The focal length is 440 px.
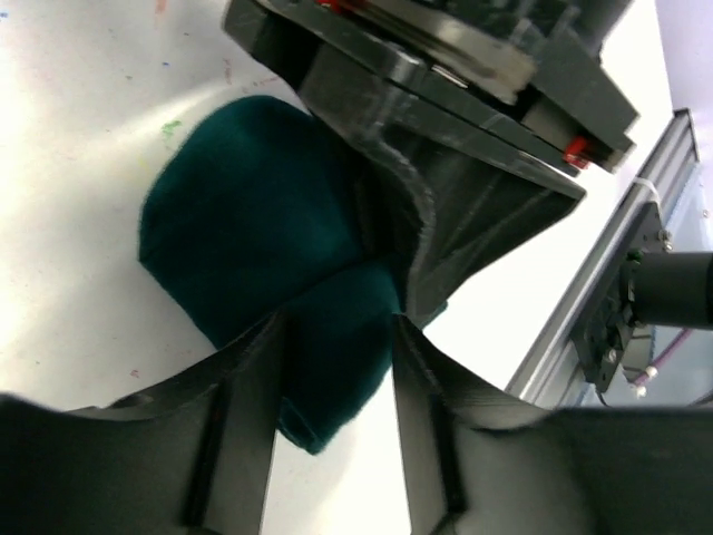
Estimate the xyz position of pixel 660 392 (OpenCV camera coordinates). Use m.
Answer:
(0.334, 0.134, 0.471)

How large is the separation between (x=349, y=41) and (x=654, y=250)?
44.8 cm

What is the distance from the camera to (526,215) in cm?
14.0

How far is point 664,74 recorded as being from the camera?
0.477 metres

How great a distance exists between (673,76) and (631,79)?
152mm

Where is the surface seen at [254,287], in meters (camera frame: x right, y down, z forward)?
(-0.035, 0.006, 0.154)

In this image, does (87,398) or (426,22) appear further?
(87,398)

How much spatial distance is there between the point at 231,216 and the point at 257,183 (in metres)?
0.015

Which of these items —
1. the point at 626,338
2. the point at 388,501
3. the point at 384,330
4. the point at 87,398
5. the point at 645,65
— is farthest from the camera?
the point at 645,65

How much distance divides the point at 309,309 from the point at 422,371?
0.221 feet

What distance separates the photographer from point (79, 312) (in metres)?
0.127

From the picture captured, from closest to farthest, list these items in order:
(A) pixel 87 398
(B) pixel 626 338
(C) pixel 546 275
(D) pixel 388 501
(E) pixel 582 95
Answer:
(E) pixel 582 95
(A) pixel 87 398
(D) pixel 388 501
(C) pixel 546 275
(B) pixel 626 338

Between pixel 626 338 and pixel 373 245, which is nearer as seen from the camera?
pixel 373 245

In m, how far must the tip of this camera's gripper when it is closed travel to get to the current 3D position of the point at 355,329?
0.007

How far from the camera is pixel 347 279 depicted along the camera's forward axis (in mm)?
161

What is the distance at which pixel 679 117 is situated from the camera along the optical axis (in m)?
0.516

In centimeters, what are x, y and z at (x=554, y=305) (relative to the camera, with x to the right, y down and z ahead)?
(14.4, 2.6, 31.4)

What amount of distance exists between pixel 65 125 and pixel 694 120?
2.141 ft

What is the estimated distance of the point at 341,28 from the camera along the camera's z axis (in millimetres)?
75

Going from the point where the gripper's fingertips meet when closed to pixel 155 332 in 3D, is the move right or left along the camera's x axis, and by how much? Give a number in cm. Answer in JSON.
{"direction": "left", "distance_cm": 5.8}

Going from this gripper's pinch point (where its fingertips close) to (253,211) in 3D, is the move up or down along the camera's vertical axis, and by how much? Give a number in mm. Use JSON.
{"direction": "up", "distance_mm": 38}

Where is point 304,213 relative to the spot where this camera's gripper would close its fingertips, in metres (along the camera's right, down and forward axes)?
(-0.013, -0.039, 0.017)

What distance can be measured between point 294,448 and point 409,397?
95mm

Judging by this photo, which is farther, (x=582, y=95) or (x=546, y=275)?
(x=546, y=275)

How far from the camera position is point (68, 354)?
12.5cm

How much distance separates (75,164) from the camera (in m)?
0.126

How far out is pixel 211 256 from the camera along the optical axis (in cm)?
14.7
